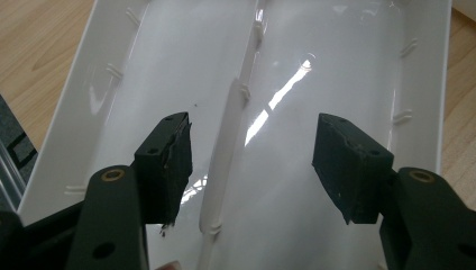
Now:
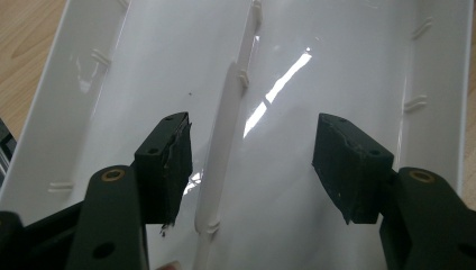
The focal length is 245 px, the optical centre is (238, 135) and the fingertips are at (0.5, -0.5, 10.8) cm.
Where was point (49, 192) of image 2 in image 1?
[66, 195]
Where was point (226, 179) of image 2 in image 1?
[228, 184]
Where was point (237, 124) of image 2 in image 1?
[239, 135]
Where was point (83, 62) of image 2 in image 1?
[99, 75]
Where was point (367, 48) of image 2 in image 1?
[359, 65]
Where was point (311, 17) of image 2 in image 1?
[308, 35]
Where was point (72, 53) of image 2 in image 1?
[89, 67]
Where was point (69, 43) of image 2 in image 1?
[87, 59]
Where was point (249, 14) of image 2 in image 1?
[251, 33]
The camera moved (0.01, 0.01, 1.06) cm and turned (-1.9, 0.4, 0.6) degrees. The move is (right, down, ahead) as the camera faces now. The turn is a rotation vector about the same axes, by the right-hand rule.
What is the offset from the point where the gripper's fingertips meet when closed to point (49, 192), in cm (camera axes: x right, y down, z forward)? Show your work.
Match in image 1: (66, 195)
Lens distortion: small
With the camera's turn undone = (66, 195) rotated by (1.9, -0.4, -0.6) degrees = (65, 189)
Parallax in x = 65 − 49 = 16 px
Pixels from centre = 65 − 238 = -173 px
Depth = (focal length × move right − pixels from centre × move ahead) / parallax = (245 × 0.01 − (-173) × 1.06) / 16 = (2.45 − (-183.38)) / 16 = 185.83 / 16 = 11.6 cm
Right of the camera = (x − centre x) × depth / focal length = (49 − 238) × 11.6 / 245 = -8.9 cm
Down from the camera = (y − centre y) × depth / focal length = (192 − 135) × 11.6 / 245 = 2.7 cm
From the fingertips = (right, down, depth) − fingertips = (-8.9, 2.7, 11.6) − (0.5, -0.5, 10.8) = (-9.4, 3.2, 0.8) cm
Would the fingertips close on that exact spot? no
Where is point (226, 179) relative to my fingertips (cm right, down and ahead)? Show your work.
Match in image 1: (228, 184)
Lens distortion: small
With the camera's turn undone = (228, 184) rotated by (1.9, -0.4, -0.6) degrees = (227, 176)
Parallax in y = 176 − 179 = -3 px, too small to triangulate
Depth ≈ 12.3 cm
Right of the camera = (x − centre x) × depth / focal length = (226 − 238) × 12.3 / 245 = -0.6 cm
Down from the camera = (y − centre y) × depth / focal length = (179 − 135) × 12.3 / 245 = 2.2 cm
From the fingertips = (right, down, depth) − fingertips = (-0.6, 2.2, 12.3) − (0.5, -0.5, 10.8) = (-1.1, 2.7, 1.5) cm
Would the fingertips close on that exact spot? no
